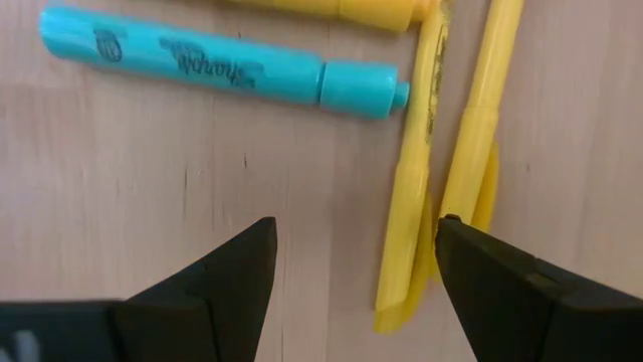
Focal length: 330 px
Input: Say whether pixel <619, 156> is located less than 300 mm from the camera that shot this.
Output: yes
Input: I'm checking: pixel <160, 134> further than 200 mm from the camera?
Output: no
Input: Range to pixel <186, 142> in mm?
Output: ~121 mm
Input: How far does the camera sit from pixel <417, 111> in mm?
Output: ~110 mm
